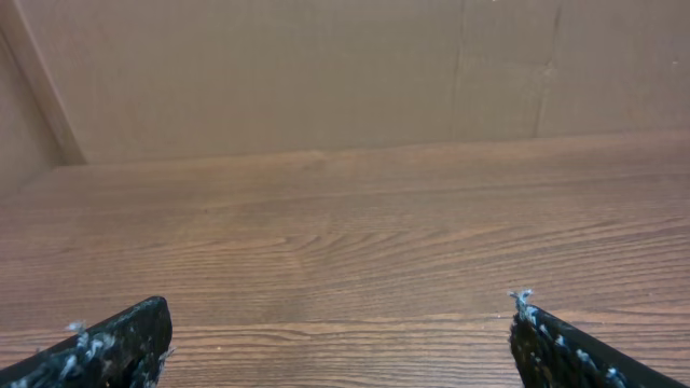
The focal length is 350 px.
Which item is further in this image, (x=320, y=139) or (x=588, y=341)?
(x=320, y=139)

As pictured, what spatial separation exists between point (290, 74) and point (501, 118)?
14.34 inches

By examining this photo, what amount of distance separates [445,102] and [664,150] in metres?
0.34

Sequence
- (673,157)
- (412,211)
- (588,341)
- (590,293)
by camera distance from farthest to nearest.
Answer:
(673,157) → (412,211) → (590,293) → (588,341)

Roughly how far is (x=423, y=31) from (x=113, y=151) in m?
0.58

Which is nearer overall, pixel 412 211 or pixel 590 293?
pixel 590 293

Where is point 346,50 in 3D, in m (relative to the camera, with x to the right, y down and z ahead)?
(0.001, -0.227, 0.550)

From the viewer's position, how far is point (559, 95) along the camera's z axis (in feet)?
1.90

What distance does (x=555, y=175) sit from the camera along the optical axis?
1.604 feet

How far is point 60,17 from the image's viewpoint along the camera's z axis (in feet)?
1.75

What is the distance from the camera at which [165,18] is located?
20.96 inches

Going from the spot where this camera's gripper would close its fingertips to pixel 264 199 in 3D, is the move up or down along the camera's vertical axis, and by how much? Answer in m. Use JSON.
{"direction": "up", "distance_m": 0.026}

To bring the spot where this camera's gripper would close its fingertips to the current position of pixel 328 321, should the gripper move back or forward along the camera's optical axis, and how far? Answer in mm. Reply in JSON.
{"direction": "forward", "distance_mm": 207}

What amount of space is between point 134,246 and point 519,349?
443 mm

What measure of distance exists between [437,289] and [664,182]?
36.8 cm

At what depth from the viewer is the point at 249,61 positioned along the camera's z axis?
56.1 cm

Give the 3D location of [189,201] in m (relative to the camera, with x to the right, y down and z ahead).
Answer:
(-0.226, 0.009, 0.502)

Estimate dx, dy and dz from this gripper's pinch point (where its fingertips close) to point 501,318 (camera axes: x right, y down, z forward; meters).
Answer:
(0.131, 0.070, 0.196)

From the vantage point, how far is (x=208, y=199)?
50.2 cm

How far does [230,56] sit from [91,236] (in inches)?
12.94

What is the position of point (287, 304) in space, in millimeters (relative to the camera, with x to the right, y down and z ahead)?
(-54, 101, 322)

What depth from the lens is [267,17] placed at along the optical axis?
529 millimetres

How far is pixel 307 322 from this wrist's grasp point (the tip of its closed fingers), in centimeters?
22.3

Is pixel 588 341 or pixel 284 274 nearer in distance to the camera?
pixel 588 341

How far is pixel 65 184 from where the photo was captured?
581 millimetres

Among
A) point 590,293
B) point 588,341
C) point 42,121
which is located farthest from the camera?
point 42,121

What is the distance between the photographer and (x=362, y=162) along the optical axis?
571 mm
